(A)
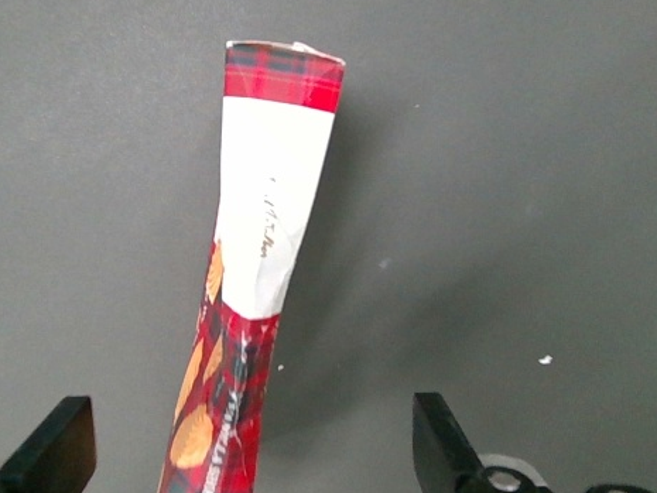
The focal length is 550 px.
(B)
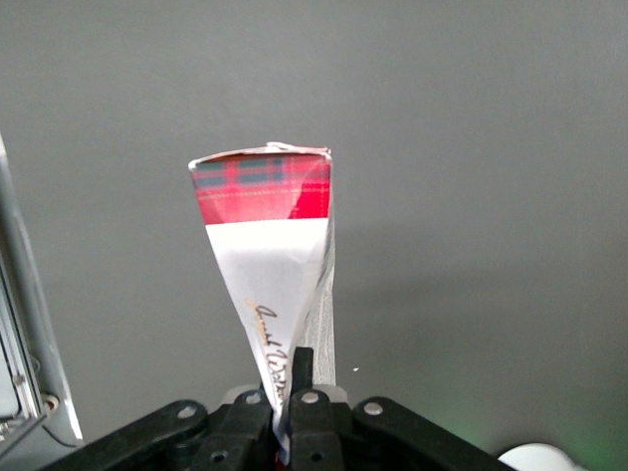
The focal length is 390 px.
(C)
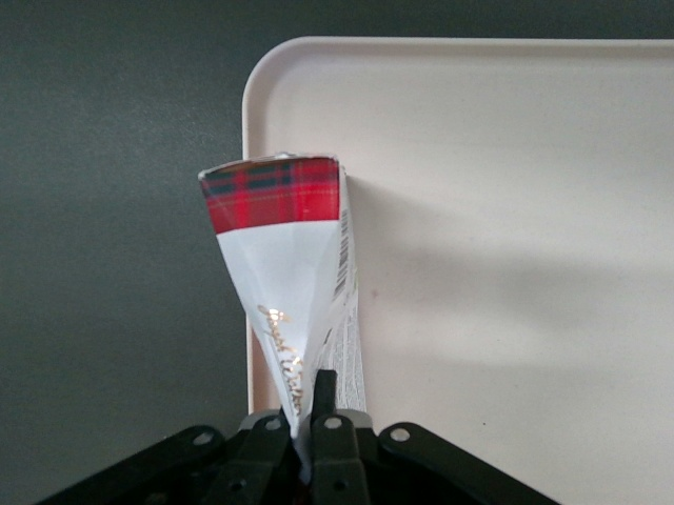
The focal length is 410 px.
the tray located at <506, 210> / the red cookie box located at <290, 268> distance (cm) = 14.3
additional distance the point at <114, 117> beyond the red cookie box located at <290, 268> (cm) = 9.5
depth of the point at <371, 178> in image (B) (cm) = 52.7
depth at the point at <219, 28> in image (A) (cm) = 27.1
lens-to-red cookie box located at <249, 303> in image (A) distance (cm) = 18.6
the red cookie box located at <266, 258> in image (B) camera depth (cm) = 12.5
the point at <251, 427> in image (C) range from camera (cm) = 12.2
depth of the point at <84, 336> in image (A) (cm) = 30.2
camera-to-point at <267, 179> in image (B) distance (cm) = 12.6
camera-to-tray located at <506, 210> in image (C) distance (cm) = 21.8
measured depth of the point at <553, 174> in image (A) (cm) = 29.8
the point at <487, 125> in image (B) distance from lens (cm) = 51.6
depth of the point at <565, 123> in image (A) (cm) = 29.3
